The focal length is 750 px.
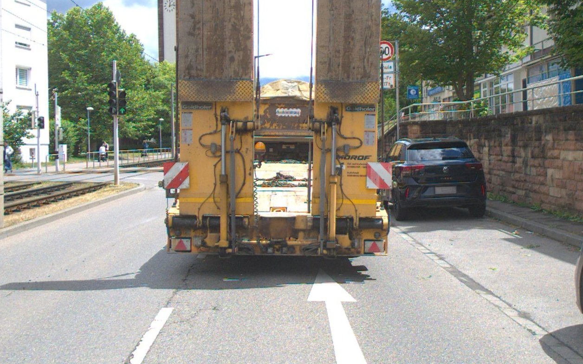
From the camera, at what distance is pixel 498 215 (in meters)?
14.5

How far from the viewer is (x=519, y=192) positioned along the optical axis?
1566 centimetres

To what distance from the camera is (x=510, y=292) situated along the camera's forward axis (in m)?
7.69

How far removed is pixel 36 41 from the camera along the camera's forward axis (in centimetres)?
5276

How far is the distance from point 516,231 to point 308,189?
161 inches

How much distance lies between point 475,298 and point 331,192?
6.32 ft

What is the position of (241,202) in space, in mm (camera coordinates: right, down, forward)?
(-556, 214, 8405)

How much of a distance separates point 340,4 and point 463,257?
3.75 m

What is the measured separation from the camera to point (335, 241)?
27.4ft

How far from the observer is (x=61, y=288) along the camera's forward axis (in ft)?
26.2

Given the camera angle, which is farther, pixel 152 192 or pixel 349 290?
pixel 152 192

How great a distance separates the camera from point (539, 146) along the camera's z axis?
47.0ft

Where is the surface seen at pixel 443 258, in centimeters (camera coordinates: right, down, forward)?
(205, 97, 1011)

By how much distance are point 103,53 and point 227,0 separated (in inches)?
2311

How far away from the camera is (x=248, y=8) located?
26.6ft

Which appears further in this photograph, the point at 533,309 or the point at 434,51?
the point at 434,51

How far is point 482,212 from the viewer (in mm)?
14715

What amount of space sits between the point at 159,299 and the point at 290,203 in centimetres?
220

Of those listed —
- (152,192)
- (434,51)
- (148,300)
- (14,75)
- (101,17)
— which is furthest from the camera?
(101,17)

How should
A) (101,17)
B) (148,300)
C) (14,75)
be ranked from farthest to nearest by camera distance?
(101,17)
(14,75)
(148,300)

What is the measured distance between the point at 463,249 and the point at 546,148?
4.14 meters

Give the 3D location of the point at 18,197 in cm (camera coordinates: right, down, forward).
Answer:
(-829, 46, 2289)

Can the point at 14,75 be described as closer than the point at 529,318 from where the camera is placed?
No
